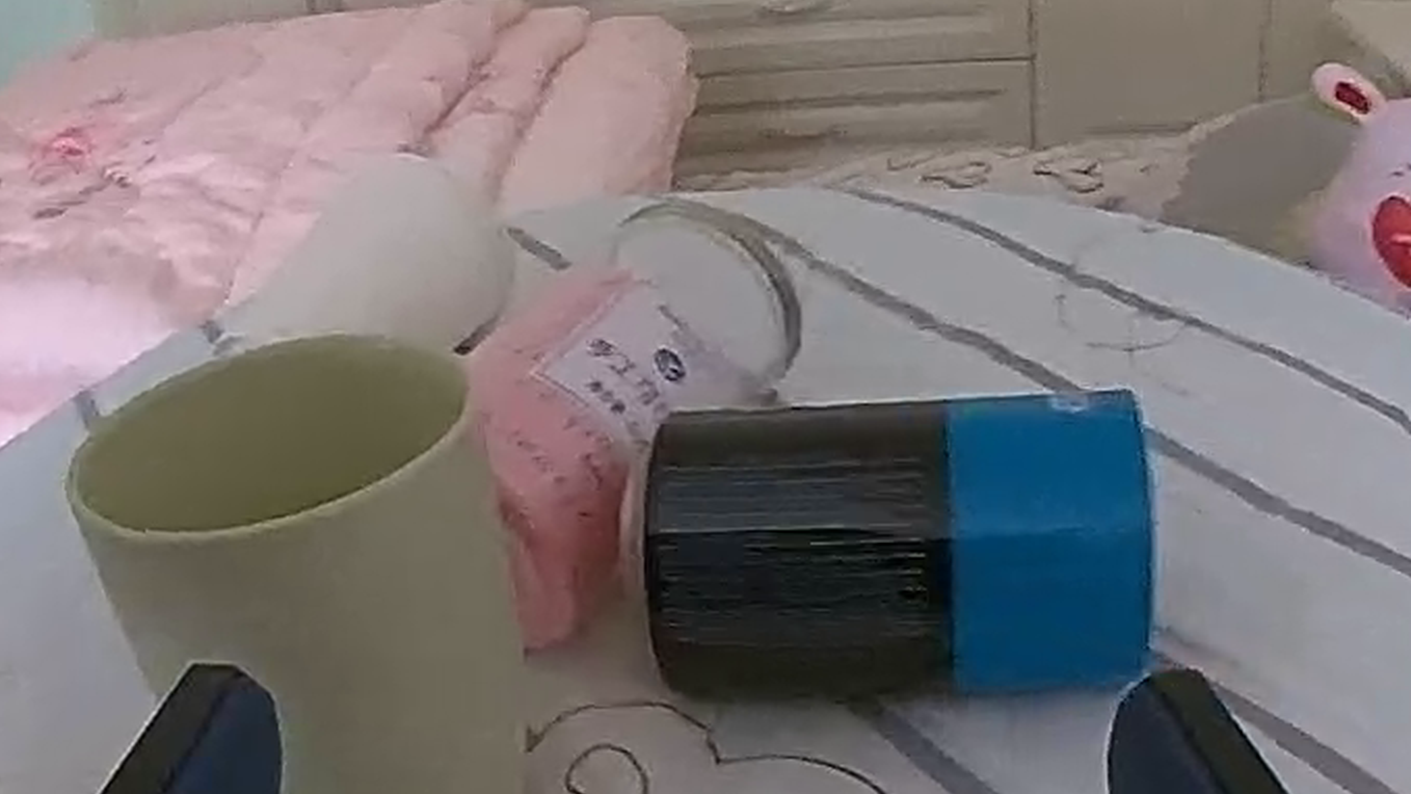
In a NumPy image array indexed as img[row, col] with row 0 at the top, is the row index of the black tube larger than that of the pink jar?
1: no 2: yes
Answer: 2
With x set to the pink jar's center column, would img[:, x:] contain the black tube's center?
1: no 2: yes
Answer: 2
